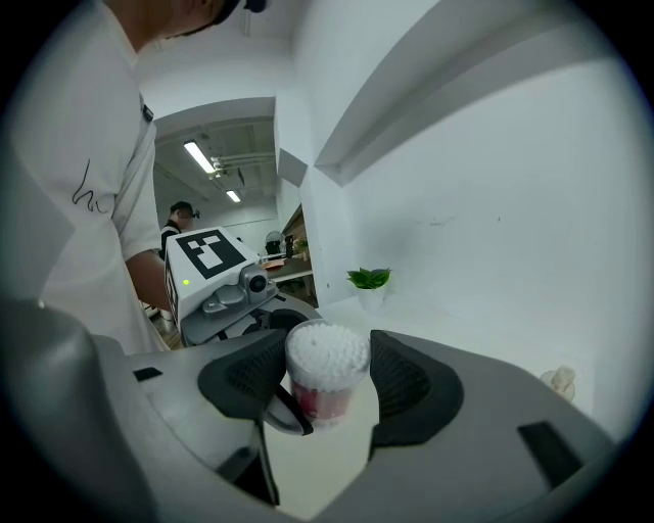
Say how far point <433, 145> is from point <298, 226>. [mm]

My estimate is 2481mm.

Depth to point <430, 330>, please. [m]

It's 0.369m away.

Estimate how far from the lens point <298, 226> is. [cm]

Maybe 266.2cm.

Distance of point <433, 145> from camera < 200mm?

no

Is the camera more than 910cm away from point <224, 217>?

no

